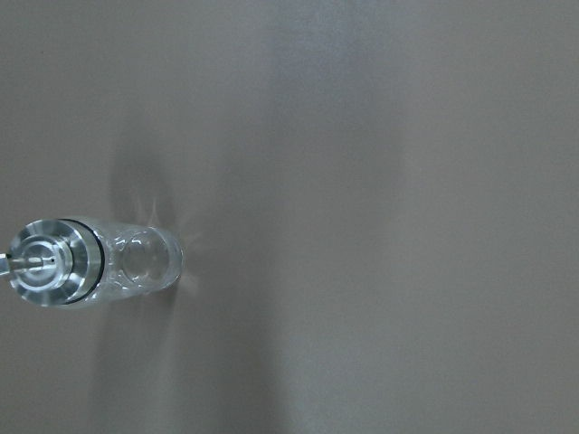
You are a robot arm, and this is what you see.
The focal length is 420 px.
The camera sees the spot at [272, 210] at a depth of 41.1 cm.
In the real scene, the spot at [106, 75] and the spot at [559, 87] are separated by 45.3 cm, point to point.
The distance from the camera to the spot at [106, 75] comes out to 42.4 cm.
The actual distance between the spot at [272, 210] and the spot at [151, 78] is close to 18.2 cm.
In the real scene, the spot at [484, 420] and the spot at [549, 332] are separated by 10.4 cm, point to point.
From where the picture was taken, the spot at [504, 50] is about 41.5 cm away.
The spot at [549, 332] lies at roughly 39.6 cm from the camera.
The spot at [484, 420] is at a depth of 39.2 cm.
